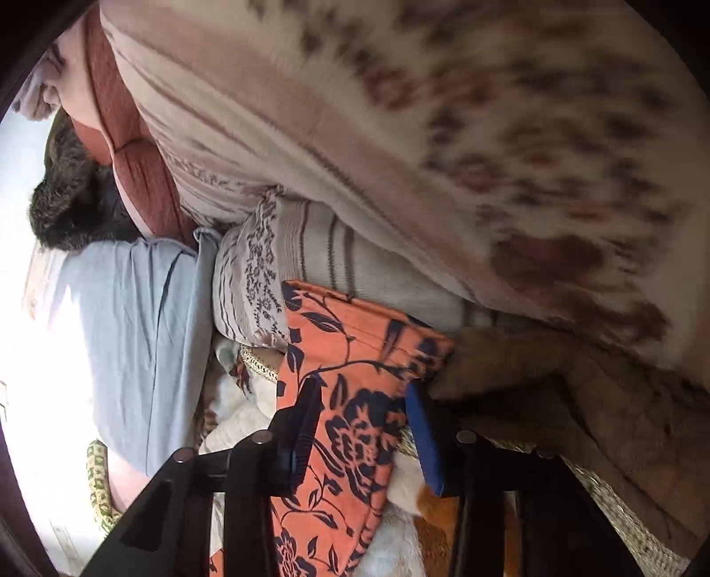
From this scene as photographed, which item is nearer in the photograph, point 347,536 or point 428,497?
point 428,497

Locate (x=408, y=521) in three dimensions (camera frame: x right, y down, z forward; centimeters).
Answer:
(2.6, 11.0, 11.1)

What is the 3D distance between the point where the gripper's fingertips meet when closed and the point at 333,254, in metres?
0.070

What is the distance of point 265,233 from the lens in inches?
7.12

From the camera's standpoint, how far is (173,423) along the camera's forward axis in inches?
10.52

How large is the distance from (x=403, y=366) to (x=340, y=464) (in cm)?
7.1

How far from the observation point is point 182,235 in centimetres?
35.2

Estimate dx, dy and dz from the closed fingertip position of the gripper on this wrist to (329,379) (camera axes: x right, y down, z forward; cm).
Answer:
(-1.7, -0.1, 0.9)

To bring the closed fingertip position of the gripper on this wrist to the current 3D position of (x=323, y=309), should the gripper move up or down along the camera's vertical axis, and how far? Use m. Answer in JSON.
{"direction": "up", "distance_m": 0.038}

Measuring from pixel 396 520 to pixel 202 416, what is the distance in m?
0.302

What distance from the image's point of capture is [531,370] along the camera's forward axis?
8.4 cm

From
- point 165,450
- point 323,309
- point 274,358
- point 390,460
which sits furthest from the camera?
point 165,450

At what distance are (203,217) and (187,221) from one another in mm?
75

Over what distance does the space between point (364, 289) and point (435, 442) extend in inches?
3.11

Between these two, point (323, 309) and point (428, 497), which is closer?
point (428, 497)

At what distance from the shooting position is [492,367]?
9.3cm

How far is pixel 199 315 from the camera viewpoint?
29.3cm

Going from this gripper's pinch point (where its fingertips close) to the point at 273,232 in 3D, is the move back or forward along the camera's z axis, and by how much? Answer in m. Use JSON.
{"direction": "forward", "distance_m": 0.045}

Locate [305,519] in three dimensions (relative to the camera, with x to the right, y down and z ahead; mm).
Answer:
(-41, 157, 159)

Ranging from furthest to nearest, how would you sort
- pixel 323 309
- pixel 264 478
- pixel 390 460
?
pixel 323 309
pixel 390 460
pixel 264 478

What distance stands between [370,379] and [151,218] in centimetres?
44.0

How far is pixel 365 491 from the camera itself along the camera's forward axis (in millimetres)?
117

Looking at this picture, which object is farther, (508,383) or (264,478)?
(508,383)

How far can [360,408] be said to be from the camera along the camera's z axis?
0.399 ft

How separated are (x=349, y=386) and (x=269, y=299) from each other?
0.314 ft

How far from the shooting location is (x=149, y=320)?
0.270m

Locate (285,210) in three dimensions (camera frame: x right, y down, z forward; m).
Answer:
(-0.048, -0.066, 0.165)
